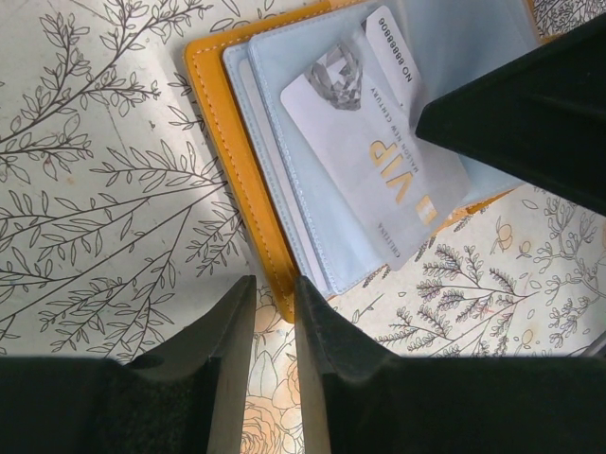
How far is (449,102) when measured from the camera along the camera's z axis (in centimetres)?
14.5

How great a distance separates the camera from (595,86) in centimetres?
12.0

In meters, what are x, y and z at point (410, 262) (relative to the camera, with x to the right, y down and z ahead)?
(0.048, 0.016, 0.186)

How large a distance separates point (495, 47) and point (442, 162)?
0.055m

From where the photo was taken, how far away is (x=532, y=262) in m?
0.227

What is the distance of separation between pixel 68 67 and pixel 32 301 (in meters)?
0.070

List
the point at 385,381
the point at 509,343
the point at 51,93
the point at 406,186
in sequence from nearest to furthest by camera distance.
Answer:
the point at 385,381, the point at 51,93, the point at 406,186, the point at 509,343

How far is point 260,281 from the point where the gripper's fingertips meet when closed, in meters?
0.007

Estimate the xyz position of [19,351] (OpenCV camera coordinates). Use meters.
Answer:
(-0.087, 0.038, 0.118)

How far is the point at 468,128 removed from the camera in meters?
0.143

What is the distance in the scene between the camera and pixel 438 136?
15.0cm

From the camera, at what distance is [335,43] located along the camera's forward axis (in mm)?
138

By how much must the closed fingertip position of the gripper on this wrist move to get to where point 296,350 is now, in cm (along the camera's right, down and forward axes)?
(0.8, 2.6, 0.3)

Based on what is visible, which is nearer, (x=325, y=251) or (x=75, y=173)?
(x=75, y=173)

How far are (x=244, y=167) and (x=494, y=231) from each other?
13.9cm

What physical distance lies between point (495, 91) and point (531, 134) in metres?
0.018

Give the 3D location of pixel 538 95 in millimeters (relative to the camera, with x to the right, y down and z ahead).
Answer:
(72, -41, 128)

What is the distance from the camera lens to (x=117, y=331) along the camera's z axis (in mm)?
131

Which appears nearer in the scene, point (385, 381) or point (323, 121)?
point (385, 381)

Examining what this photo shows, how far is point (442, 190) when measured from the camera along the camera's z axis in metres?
0.173

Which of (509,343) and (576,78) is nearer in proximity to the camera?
(576,78)

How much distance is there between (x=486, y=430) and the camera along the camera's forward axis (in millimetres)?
30

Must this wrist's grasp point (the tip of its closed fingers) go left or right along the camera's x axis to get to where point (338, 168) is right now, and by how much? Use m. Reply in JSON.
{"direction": "right", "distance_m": 0.023}

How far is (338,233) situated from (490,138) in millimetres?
60

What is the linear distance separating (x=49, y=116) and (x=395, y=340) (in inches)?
6.41

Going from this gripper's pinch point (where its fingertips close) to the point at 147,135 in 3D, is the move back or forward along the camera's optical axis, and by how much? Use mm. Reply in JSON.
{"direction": "back", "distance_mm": 24}

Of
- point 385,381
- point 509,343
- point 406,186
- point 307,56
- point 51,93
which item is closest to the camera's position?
point 385,381
